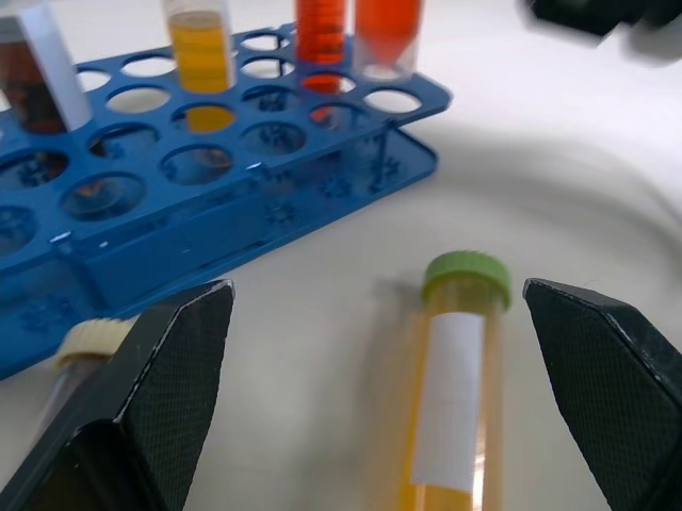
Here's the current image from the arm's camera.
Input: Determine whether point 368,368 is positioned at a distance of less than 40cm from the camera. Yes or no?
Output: yes
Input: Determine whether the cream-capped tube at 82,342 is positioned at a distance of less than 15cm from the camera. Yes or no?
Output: yes
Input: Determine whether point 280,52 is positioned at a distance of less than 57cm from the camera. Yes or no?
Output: yes
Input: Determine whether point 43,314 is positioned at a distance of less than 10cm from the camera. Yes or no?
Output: no
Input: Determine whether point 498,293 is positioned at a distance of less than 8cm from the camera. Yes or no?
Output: no
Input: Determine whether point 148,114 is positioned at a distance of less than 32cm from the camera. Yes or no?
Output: yes
